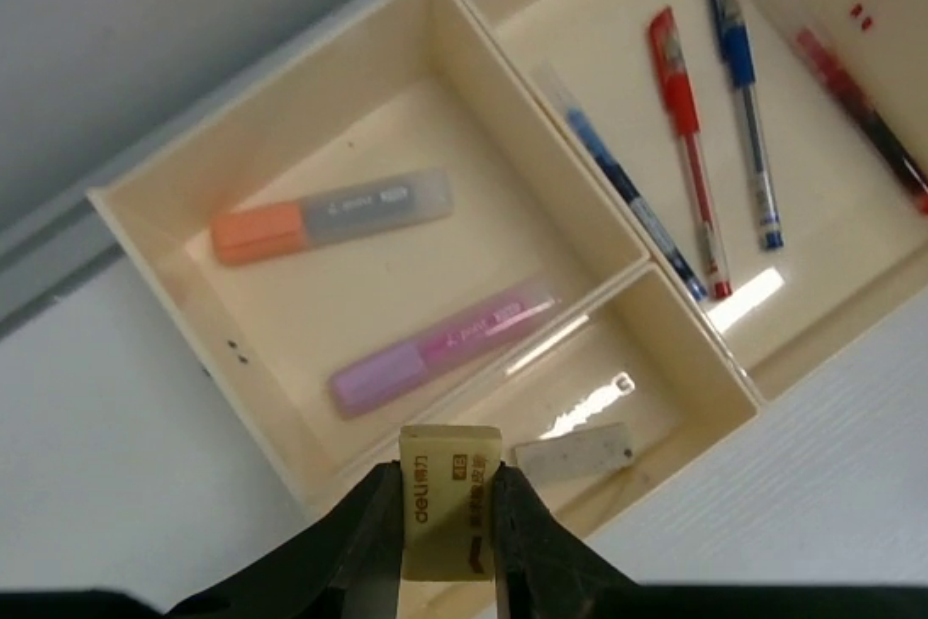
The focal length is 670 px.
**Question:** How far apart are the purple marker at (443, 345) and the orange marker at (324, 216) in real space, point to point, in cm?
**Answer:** 8 centimeters

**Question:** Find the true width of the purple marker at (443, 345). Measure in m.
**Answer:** 0.02 meters

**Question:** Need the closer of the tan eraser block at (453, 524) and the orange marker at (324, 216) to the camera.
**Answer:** the tan eraser block

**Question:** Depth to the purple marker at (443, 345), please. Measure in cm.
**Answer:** 31 centimeters

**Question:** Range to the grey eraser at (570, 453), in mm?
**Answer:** 315 millimeters

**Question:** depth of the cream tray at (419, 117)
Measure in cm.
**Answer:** 33 centimeters

